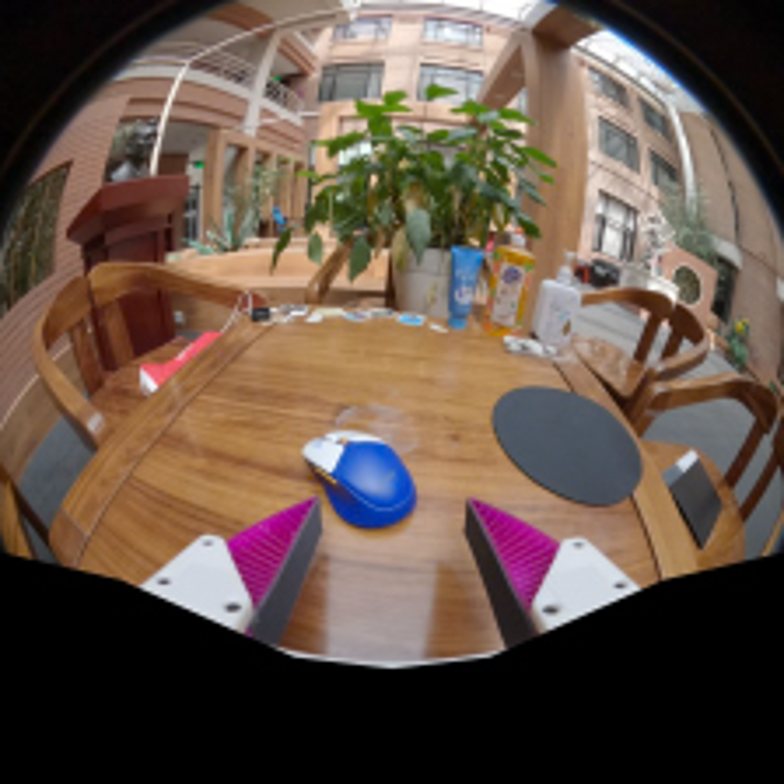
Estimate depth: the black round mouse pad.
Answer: Roughly 30.6 cm
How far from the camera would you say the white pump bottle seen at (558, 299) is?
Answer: Roughly 51.6 cm
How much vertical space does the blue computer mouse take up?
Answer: Roughly 4.0 cm
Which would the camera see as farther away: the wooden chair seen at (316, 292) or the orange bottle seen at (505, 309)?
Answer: The wooden chair
